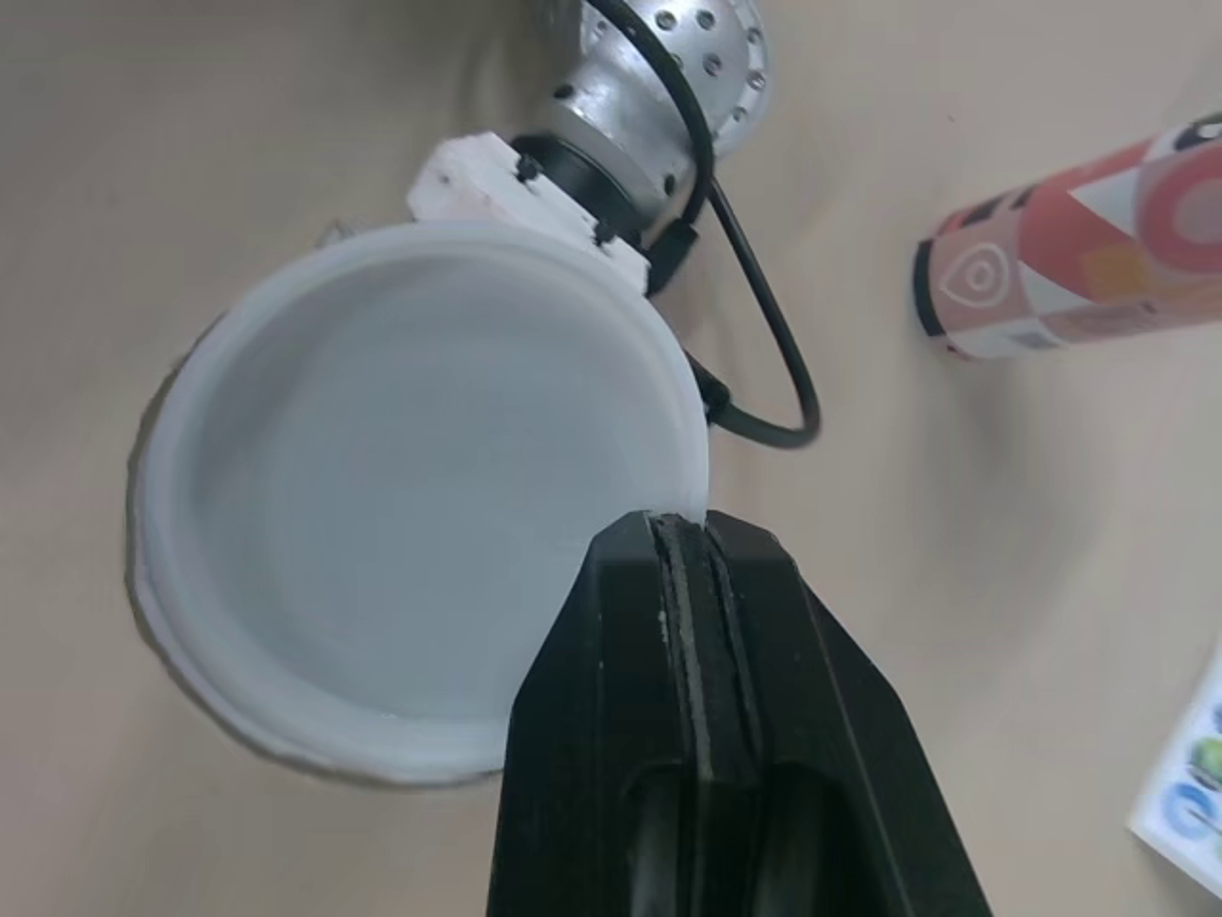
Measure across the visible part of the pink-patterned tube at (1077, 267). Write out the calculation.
True span: about 6.2 cm
Edge pixels: (1061, 173), (1090, 338)
Span in the image = sqrt((1090 - 1061)^2 + (338 - 173)^2) = 168 px
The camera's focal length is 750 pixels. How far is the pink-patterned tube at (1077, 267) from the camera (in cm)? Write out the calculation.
Distance from the camera = focal length * true span / span in the image = 750 * 6.2 / 168 = 27.7 cm
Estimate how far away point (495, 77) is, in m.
0.243
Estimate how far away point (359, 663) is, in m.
0.095
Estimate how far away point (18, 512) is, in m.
0.187
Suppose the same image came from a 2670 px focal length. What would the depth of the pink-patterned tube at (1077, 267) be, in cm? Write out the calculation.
Distance from the camera = focal length * true span / span in the image = 2670 * 6.2 / 168 = 98.5 cm
